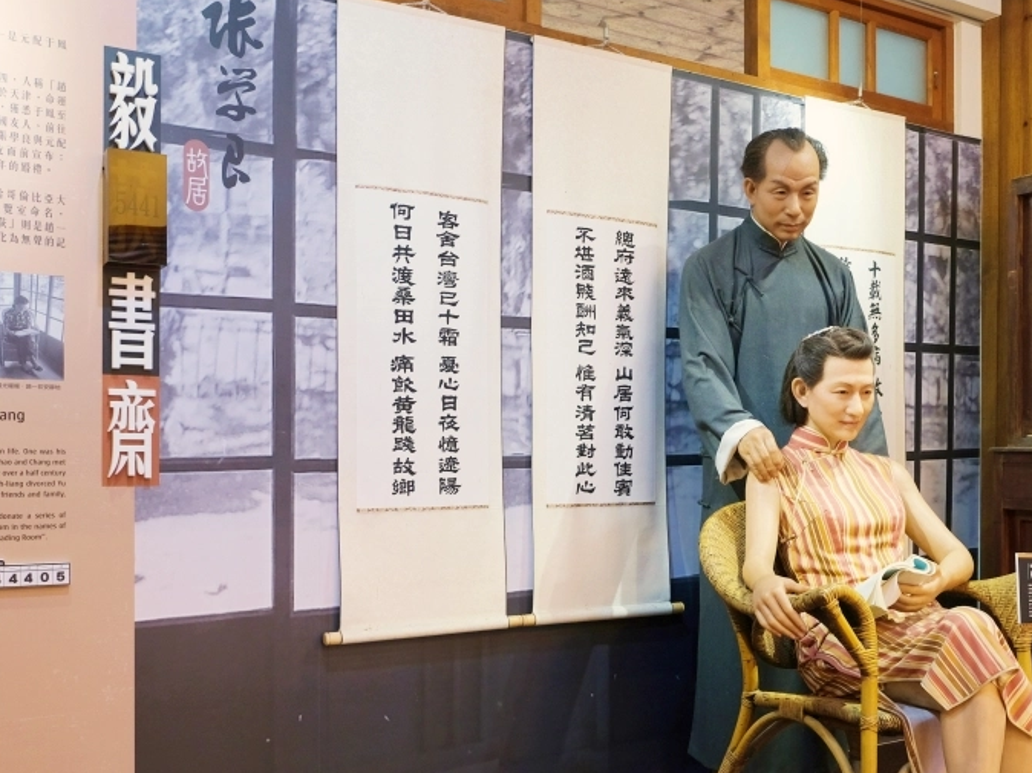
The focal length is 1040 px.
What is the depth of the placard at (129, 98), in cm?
206.5
